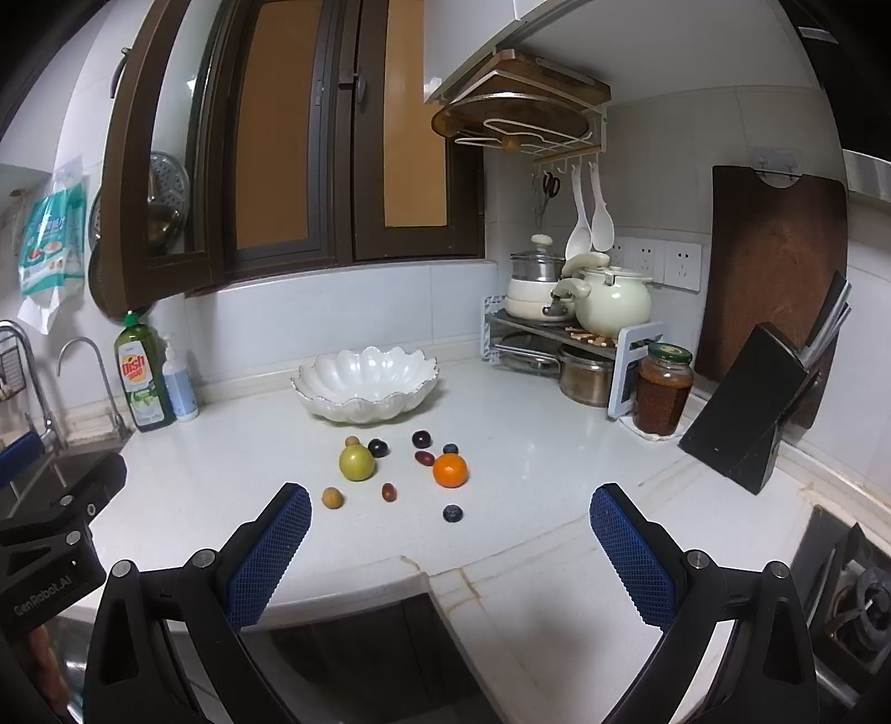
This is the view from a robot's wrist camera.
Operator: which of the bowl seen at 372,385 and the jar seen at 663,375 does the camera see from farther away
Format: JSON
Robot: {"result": "bowl"}
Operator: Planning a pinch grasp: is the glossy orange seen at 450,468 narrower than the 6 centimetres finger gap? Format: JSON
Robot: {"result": true}
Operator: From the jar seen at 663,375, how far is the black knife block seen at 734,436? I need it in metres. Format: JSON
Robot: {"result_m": 0.157}
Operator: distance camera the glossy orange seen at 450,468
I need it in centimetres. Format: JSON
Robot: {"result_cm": 41.9}
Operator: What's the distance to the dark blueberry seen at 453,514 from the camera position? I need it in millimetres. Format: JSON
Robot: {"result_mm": 366}
